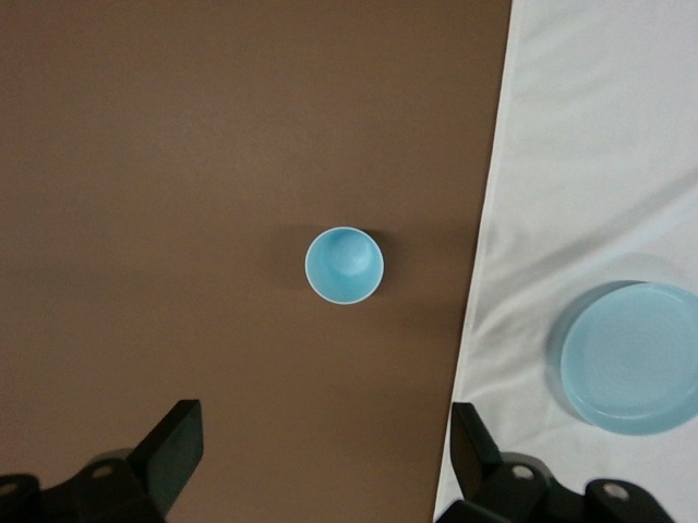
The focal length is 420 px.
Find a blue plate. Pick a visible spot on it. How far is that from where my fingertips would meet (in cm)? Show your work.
Where the fingertips would meet: pixel (325, 425), depth ≈ 16.4 cm
Blue plate: pixel (632, 355), depth ≈ 49.4 cm
Forward = object depth - fingertip depth = 49.4 - 16.4 = 33.0 cm
Right of the fingertips ≈ 34.0 cm
Down from the fingertips ≈ 4.4 cm
Total distance = √(forward² + right² + down²) = √(33.0² + 34.0² + 4.4²) = 47.6 cm
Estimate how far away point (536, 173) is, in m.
0.470
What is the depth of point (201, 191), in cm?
49.3
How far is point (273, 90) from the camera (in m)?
0.470
